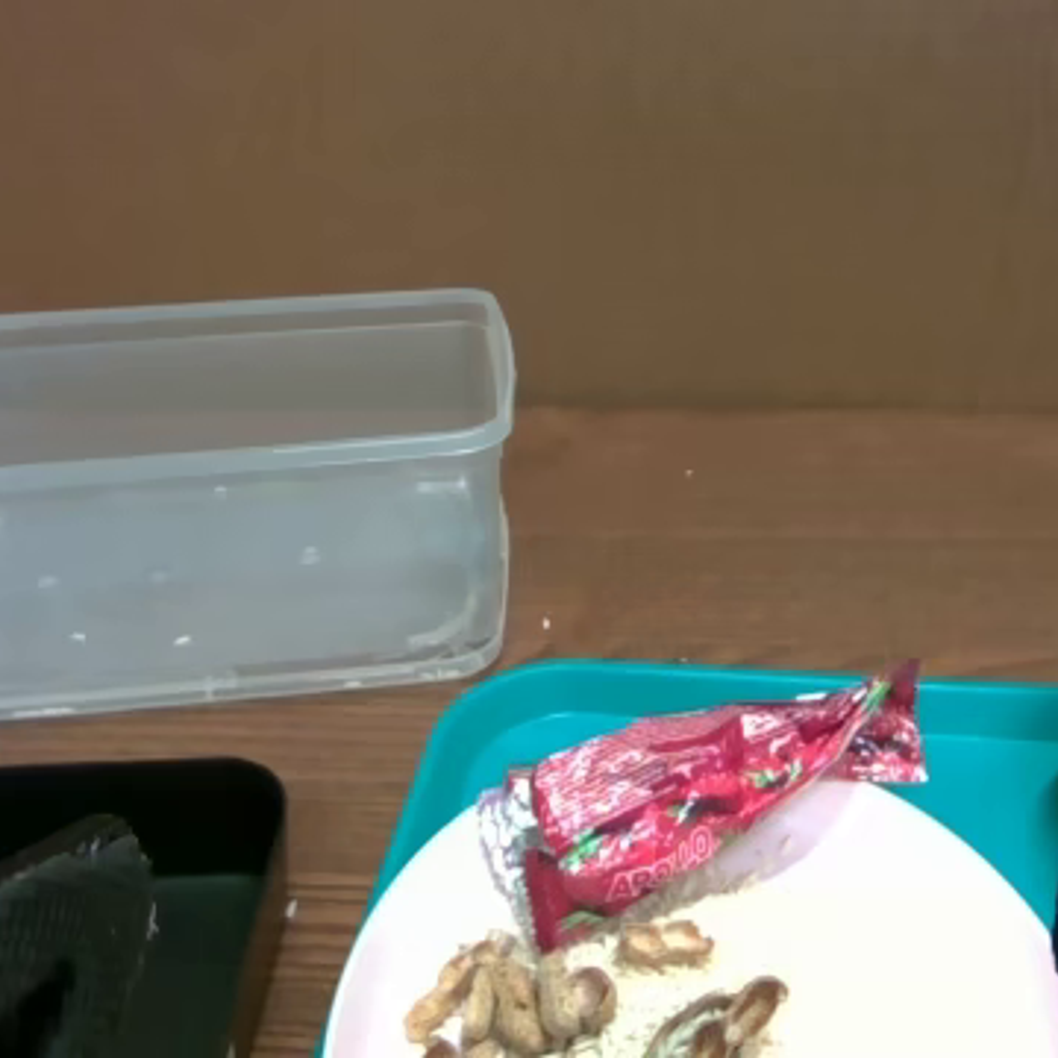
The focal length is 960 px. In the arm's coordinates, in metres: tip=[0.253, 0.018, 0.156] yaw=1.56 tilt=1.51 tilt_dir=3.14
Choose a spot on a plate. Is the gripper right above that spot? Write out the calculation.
Plate: at (912, 950)
Going straight down, the gripper lands: below the picture
Error right in the picture ≈ 0.086 m
Error up in the picture ≈ 0.106 m
Picture right, in the arm's axes = (cos(yaw), sin(yaw)) = (cos(1.56), sin(1.56)) = (0.011, 1.000)
Picture up, in the arm's axes = (-sin(yaw), cos(yaw)) = (-1.000, 0.011)
Move = error right · picture right + error up · picture up = 0.086 · (0.011, 1.000) + 0.106 · (-1.000, 0.011) = (-0.105, 0.087) m
New position = tip + move = (0.253, 0.018) + (-0.105, 0.087) = (0.148, 0.105) m
Length of the move = √((-0.105)² + 0.087²) = 0.136 m
Lined up (within 0.02 m)? 0.136 ≥ 0.02, so no
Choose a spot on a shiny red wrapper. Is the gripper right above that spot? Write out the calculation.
Shiny red wrapper: at (606, 821)
Going straight down, the gripper lands: below the picture
Error right in the picture ≈ 0.001 m
Error up in the picture ≈ 0.115 m
Picture right, in the arm's axes = (cos(yaw), sin(yaw)) = (cos(1.56), sin(1.56)) = (0.011, 1.000)
Picture up, in the arm's axes = (-sin(yaw), cos(yaw)) = (-1.000, 0.011)
Move = error right · picture right + error up · picture up = 0.001 · (0.011, 1.000) + 0.115 · (-1.000, 0.011) = (-0.115, 0.002) m
New position = tip + move = (0.253, 0.018) + (-0.115, 0.002) = (0.138, 0.020) m
Length of the move = √((-0.115)² + 0.002²) = 0.115 m
Lined up (within 0.02 m)? 0.115 ≥ 0.02, so no
